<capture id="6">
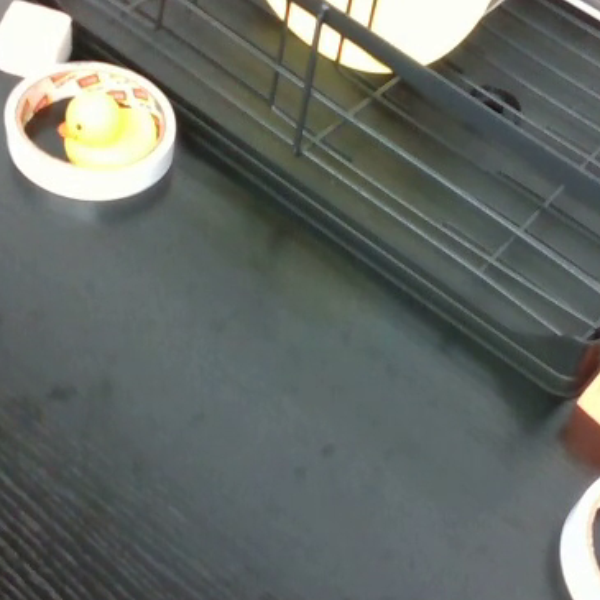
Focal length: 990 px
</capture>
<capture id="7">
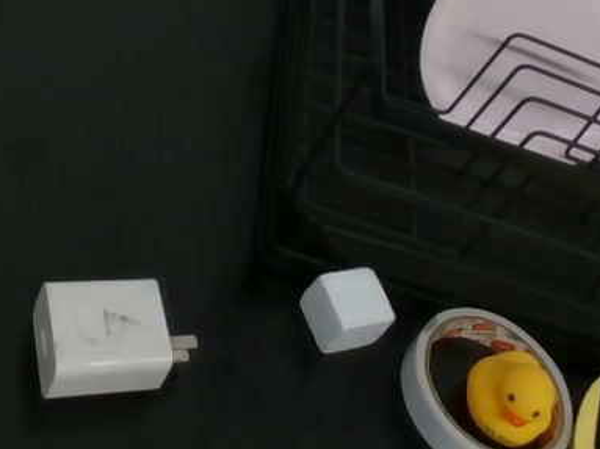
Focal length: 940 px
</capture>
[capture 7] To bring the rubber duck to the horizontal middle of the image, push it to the left.
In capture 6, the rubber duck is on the left.
